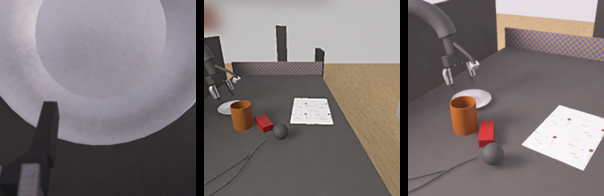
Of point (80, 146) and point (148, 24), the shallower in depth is point (148, 24).
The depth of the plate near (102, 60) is 17cm.
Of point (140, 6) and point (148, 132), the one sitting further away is point (148, 132).
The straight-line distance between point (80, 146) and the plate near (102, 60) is 9cm.
